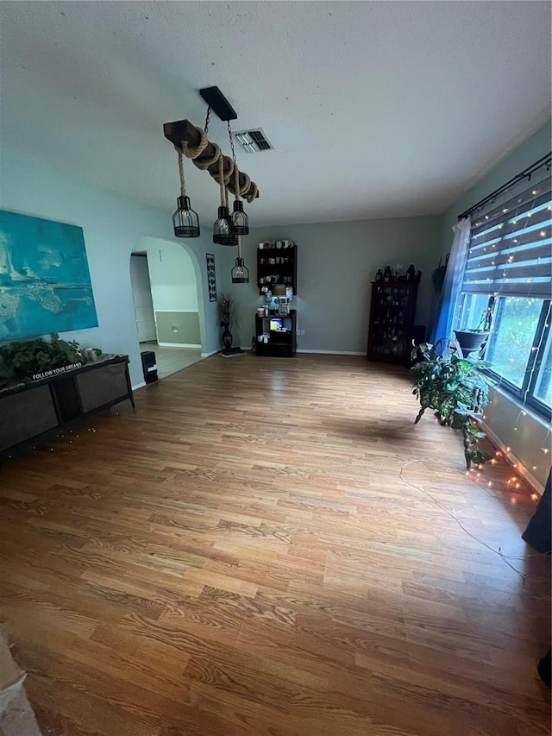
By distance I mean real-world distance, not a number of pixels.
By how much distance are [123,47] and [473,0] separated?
1564mm

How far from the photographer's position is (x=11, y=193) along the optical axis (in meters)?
2.35

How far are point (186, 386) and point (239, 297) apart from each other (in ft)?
8.83

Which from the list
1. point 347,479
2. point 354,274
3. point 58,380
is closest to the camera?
point 347,479

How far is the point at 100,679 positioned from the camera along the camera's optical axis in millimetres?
995

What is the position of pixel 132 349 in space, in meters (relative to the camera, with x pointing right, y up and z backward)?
(-2.02, 0.27, -3.77)

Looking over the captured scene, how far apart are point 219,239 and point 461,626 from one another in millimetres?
2560

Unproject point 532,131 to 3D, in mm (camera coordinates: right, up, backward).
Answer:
(1928, 1776, -2020)

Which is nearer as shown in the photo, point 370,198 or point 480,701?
point 480,701

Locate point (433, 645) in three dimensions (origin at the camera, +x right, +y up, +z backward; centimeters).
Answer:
(63, -112, -108)

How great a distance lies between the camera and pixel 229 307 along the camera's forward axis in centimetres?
593

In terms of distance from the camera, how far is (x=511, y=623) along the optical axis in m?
1.16

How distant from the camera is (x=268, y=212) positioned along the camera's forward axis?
439 centimetres

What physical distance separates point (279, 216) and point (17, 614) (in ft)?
17.1

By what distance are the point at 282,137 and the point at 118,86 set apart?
113 cm

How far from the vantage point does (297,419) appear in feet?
9.61

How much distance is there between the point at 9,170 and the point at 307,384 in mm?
3764

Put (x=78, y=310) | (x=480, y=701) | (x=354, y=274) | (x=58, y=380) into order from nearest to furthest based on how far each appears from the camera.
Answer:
(x=480, y=701), (x=58, y=380), (x=78, y=310), (x=354, y=274)

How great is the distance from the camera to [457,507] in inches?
69.1

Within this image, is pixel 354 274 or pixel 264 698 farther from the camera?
pixel 354 274

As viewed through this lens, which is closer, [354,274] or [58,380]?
[58,380]

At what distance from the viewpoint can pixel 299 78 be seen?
4.98 ft

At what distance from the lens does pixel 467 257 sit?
10.4ft
